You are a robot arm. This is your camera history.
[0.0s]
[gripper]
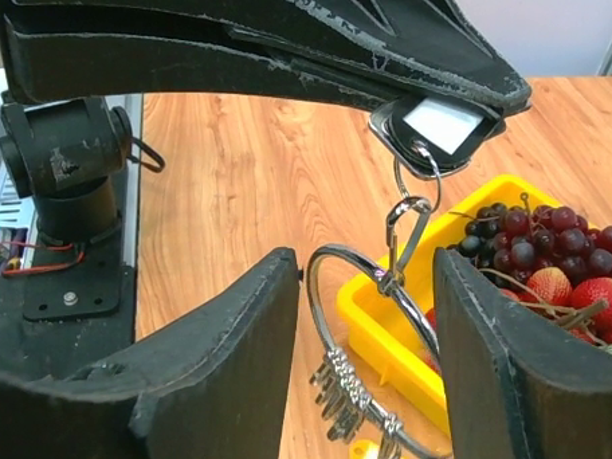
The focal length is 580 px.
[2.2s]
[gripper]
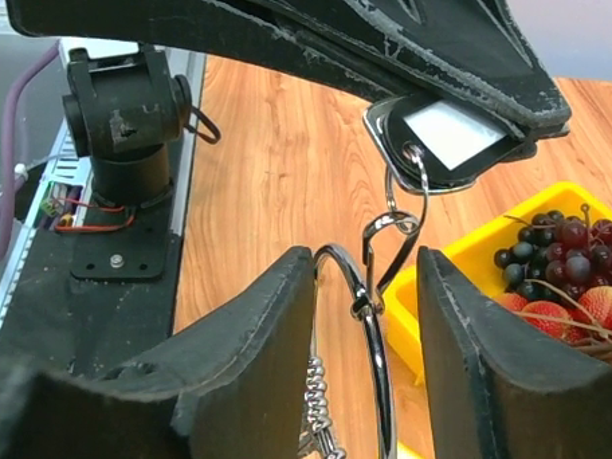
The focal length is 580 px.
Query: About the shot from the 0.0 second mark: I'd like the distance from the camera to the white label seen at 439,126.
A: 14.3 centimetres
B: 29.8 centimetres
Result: A: 14.3 centimetres
